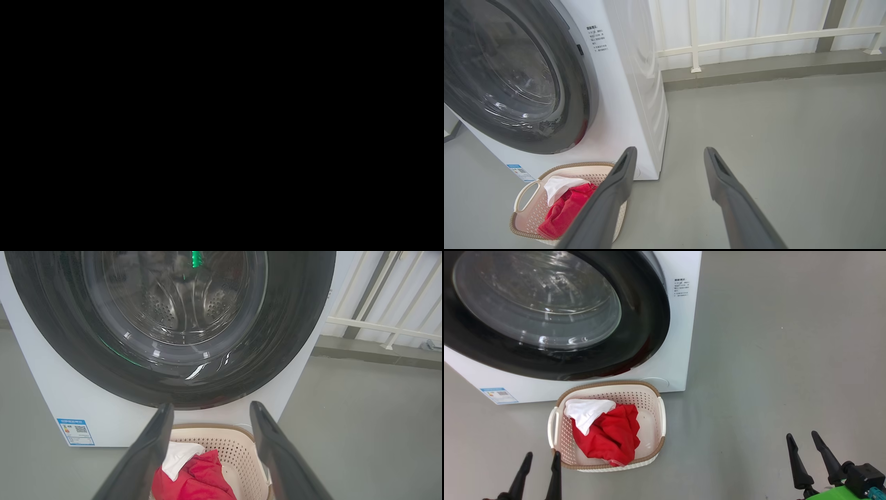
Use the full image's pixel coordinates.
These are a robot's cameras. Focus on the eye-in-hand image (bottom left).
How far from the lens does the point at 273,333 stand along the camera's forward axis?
386mm

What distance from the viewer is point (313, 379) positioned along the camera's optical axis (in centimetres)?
124.6

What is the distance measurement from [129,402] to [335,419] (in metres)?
0.923

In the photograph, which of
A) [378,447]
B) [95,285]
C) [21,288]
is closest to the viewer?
[21,288]

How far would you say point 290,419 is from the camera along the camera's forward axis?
34.65 inches

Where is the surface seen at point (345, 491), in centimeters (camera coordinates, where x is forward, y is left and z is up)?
(61.5, -42.0, -38.9)

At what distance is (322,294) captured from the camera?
34.6 cm

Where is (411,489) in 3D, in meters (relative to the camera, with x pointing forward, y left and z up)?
(0.661, -0.705, -0.416)

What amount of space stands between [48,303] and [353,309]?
1758mm

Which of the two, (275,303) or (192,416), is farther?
(192,416)

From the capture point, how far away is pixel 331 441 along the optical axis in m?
0.805

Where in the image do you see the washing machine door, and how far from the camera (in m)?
[294, 317], 0.365 m

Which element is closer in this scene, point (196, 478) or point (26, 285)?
point (26, 285)

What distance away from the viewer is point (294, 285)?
1.119ft

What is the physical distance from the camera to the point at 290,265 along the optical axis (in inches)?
12.97

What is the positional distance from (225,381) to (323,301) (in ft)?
0.792

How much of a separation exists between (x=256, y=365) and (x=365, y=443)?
763mm

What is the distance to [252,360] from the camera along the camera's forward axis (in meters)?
0.420
